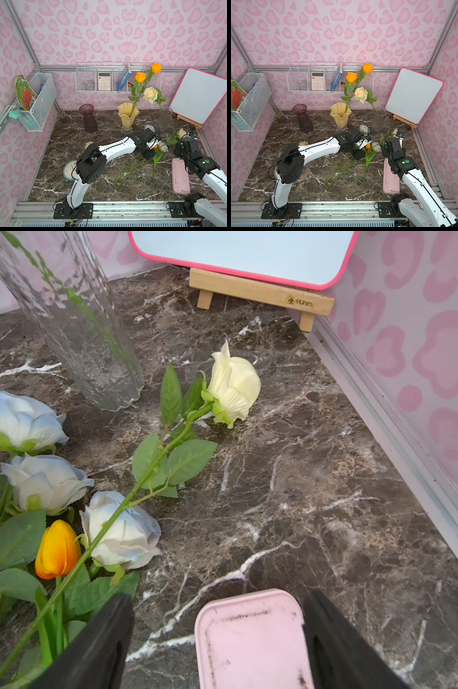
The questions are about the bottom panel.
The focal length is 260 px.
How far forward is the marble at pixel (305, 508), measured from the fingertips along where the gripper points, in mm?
About 162 mm.
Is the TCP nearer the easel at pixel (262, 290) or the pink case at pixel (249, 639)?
The pink case.
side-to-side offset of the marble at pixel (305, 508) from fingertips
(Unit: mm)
96 mm to the right.
